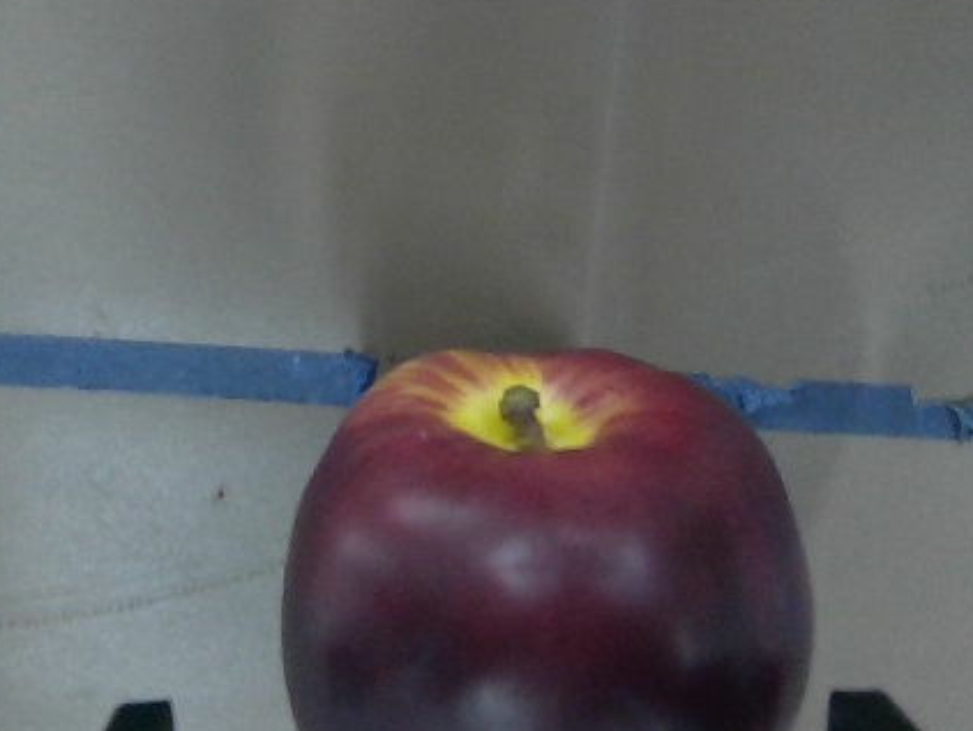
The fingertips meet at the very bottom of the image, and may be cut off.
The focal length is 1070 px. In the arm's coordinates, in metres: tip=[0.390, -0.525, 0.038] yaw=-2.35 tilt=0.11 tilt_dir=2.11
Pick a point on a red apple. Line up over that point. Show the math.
Red apple: pixel (545, 598)
Going straight down, the gripper lands at: (494, 720)
Error right in the image ≈ 0.005 m
Error up in the image ≈ 0.032 m
Image right, in the arm's axes = (cos(yaw), sin(yaw)) = (cos(-2.35), sin(-2.35)) = (-0.703, -0.711)
Image up, in the arm's axes = (-sin(yaw), cos(yaw)) = (0.711, -0.703)
Move = error right · image right + error up · image up = 0.005 · (-0.703, -0.711) + 0.032 · (0.711, -0.703) = (0.019, -0.026) m
Target = tip + move = (0.390, -0.525) + (0.019, -0.026) = (0.409, -0.551) m
Length of the move = √(0.019² + (-0.026)²) = 0.032 m
Lined up before moving (within 0.02 m)? 0.032 ≥ 0.02, so no
